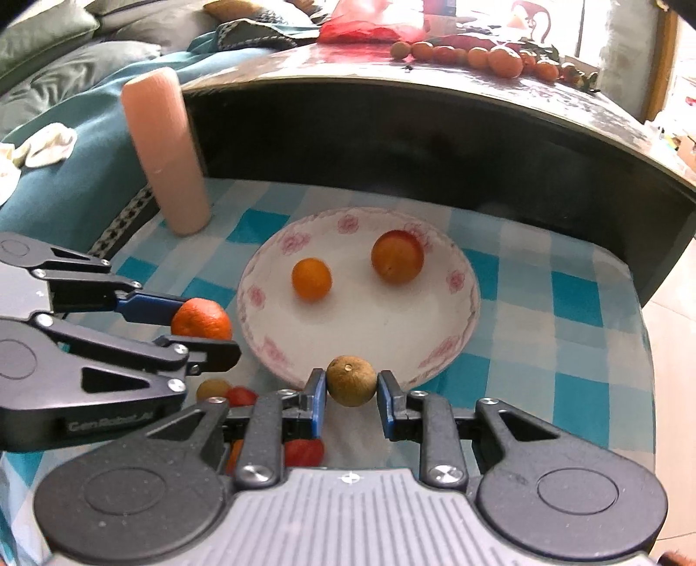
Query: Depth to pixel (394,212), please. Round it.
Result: 11 in
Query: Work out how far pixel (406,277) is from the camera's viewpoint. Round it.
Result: 10 in
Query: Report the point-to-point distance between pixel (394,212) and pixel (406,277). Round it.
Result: 3 in
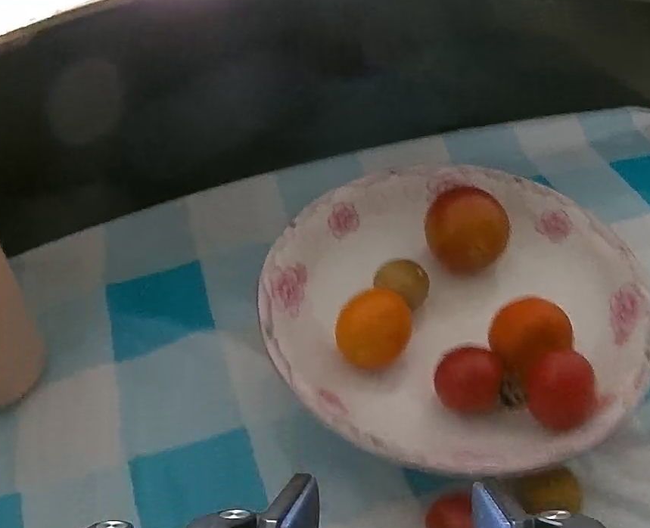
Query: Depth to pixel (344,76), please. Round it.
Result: 13 in
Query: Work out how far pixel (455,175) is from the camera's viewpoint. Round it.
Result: 12 in
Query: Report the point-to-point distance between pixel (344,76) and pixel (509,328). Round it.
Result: 7 in
